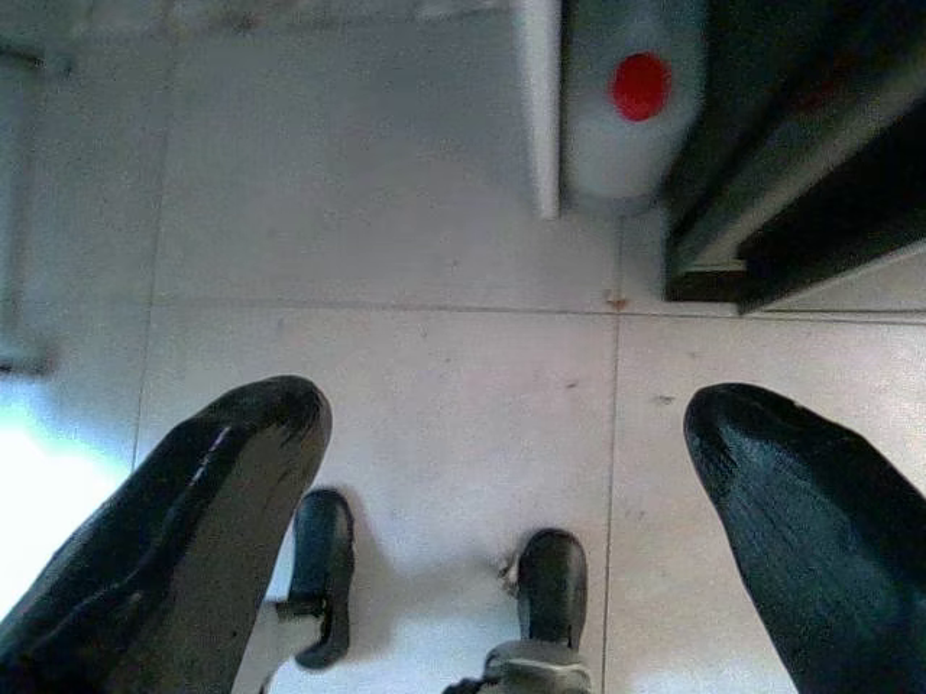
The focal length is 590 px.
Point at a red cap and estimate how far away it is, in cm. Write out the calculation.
Position in the image: (637, 94)
Endpoints: (640, 52), (640, 122)
Apparent span = 122 - 52 = 70 px
True span ≈ 5.2 cm
Distance from the camera = focal length * true span / apparent span = 590 * 5.2 / 70 = 43.8 cm
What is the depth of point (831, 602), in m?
0.067
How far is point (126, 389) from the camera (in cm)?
74.3
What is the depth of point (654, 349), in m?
0.659
